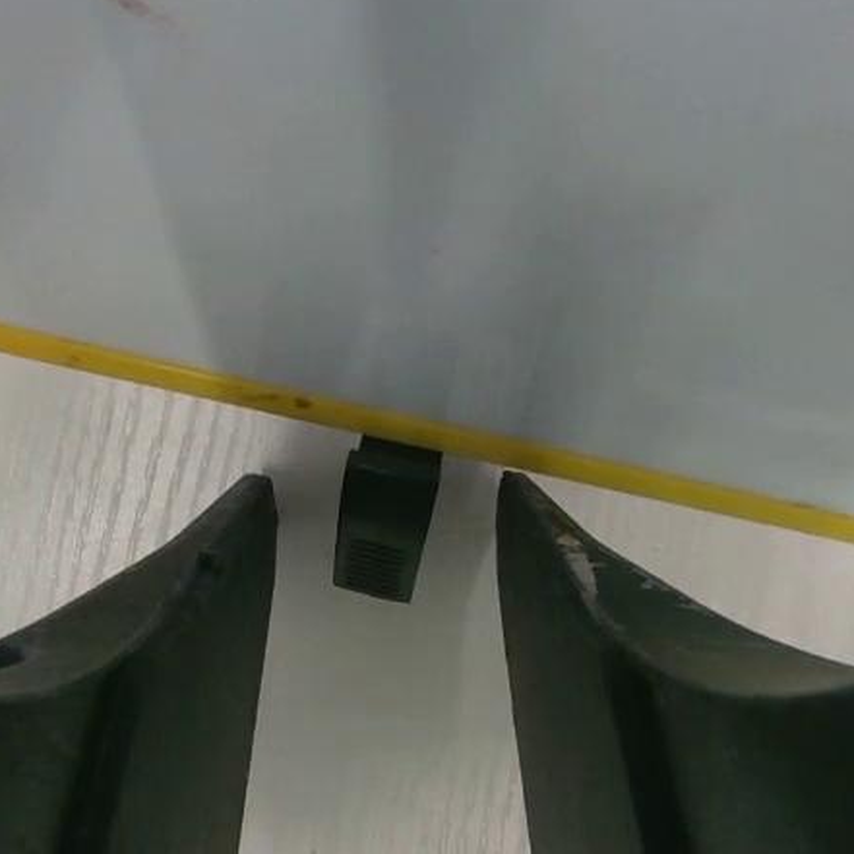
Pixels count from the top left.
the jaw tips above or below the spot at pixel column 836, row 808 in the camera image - Above.
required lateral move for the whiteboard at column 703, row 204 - Right.
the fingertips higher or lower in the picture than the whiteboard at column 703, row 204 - Lower.
